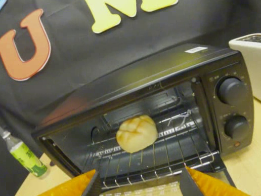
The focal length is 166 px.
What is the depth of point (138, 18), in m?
0.508
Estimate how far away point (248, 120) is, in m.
0.191
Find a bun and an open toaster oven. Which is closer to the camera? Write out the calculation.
Bun: at (136, 133), depth ≈ 25.3 cm
Open toaster oven: at (160, 115), depth ≈ 41.0 cm
Comparison: 25.3 < 41.0
Answer: bun
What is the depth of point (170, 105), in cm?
42.0
